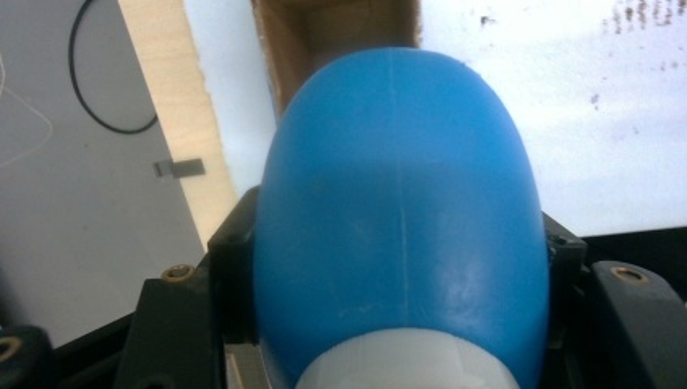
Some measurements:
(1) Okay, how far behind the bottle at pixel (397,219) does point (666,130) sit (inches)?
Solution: Taking the bottle at pixel (397,219) as the reference, point (666,130) is farther away by 12.0 in.
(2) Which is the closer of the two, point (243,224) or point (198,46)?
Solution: Of point (243,224) and point (198,46), the shallower in depth is point (243,224).
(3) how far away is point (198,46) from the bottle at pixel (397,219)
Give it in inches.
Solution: The distance of the bottle at pixel (397,219) from point (198,46) is about 15.7 in.
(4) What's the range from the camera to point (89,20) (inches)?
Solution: The z-distance from the camera to point (89,20) is 40.0 in.
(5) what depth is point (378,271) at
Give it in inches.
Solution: In camera coordinates, point (378,271) has a depth of 2.5 in.
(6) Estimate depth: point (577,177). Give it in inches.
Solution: Looking through the camera, point (577,177) is about 15.6 in away.
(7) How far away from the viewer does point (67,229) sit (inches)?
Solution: Point (67,229) has a depth from the camera of 50.4 in.
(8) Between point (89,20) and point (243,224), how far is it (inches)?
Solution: The real-world distance between point (243,224) and point (89,20) is approximately 50.5 in.
